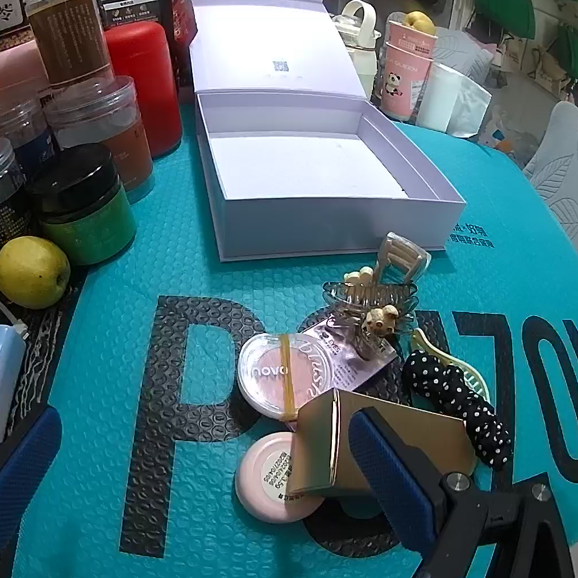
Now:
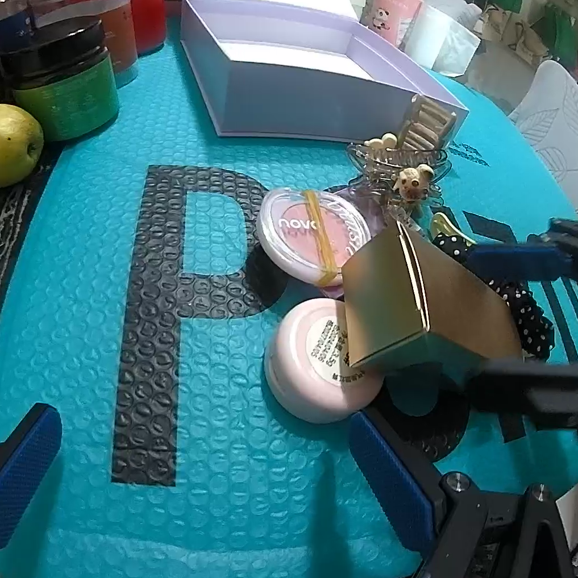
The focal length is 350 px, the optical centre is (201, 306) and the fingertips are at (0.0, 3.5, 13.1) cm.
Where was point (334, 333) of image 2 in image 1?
[286, 462]
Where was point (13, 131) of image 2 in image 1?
[43, 269]
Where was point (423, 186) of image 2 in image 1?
[386, 325]
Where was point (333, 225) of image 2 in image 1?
[302, 367]
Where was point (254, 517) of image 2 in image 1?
out of view
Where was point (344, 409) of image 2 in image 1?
[286, 519]
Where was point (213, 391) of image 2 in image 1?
[195, 496]
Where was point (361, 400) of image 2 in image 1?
[302, 513]
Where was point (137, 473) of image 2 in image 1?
[137, 547]
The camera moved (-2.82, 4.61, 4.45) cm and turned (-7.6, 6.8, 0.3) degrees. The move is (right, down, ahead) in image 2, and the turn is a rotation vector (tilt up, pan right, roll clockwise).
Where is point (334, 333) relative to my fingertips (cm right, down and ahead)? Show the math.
Same point in image 1: (286, 462)
Lens distortion: large, but it mostly cancels out here
With the camera's turn undone = (286, 462) rotated by (7.6, -6.8, -0.3) degrees = (241, 406)
Shift in x = 241 - 334 = -93 px
Pixels from centre = 241 - 201 = 40 px
Depth = (focal length * move right - pixels from centre * move ahead) / shift = (350 * (-2.82) - 40 * 4.45) / (-93) = (-987 - 178) / (-93) = -1165 / (-93) = 12.5 cm
Right of the camera: about 5.0 cm
Down from the camera: about 1.0 cm
From the fingertips = (right, down, depth) - fingertips = (5.0, 1.0, 12.5) - (0.0, 3.5, 13.1) = (5.0, -2.5, -0.6) cm
Is that point where the fingertips would close? no
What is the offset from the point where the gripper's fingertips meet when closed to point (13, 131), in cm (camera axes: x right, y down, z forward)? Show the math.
Same point in image 1: (43, 269)
Lens distortion: too large to triangulate
Depth: about 16.1 cm
Right of the camera: about -10.8 cm
Down from the camera: about -10.0 cm
From the fingertips = (right, down, depth) - fingertips = (-10.8, -10.0, 16.1) - (0.0, 3.5, 13.1) = (-10.8, -13.5, 3.0) cm
Is that point where the fingertips would close? no
